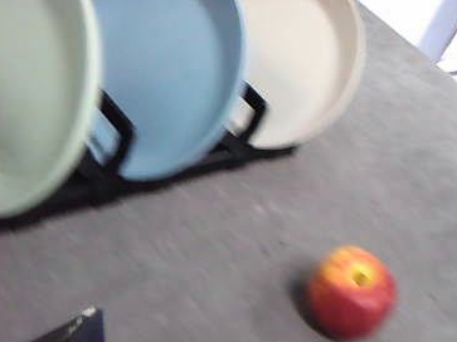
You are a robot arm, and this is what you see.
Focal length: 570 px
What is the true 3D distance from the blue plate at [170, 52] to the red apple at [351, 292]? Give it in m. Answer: It's about 0.268 metres.
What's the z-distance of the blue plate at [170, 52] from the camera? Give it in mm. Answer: Around 516 millimetres.
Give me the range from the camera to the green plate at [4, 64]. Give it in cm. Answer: 44.2 centimetres from the camera.
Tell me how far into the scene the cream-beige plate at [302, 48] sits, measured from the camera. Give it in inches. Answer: Depth: 24.7 inches.
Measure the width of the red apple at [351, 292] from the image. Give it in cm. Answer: Looks like 7.1 centimetres.
